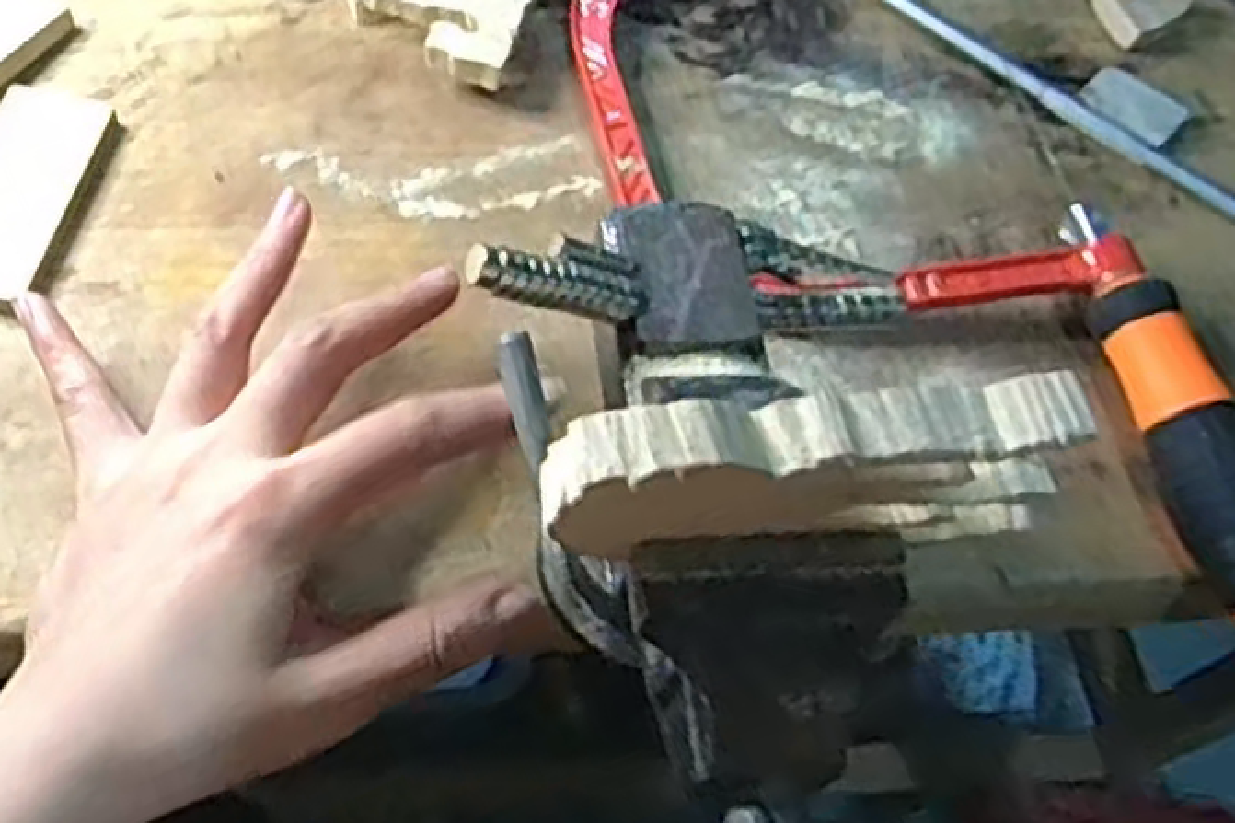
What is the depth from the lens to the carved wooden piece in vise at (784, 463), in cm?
21.2
